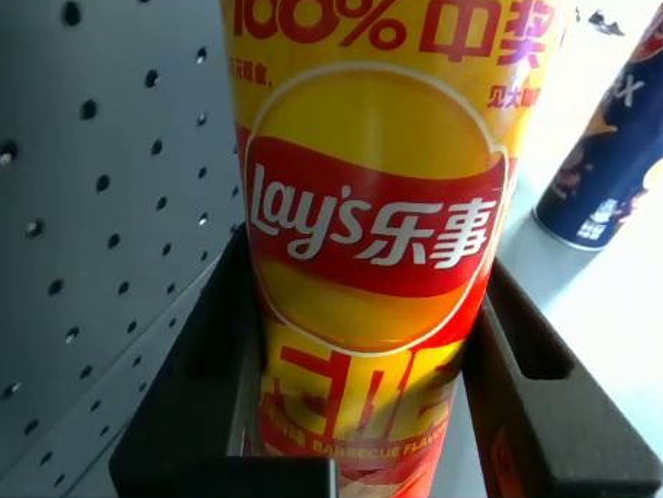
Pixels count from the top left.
| point (373, 423) observed depth (inches) | 3.6 |
| lens-to-point (263, 205) distance (inches) | 3.0 |
| point (415, 185) distance to camera (inches) | 2.6 |
| depth offset point (131, 199) relative to point (332, 276) (inches) | 4.3 |
| straight-line distance point (373, 423) to point (415, 185) (inches) | 2.0 |
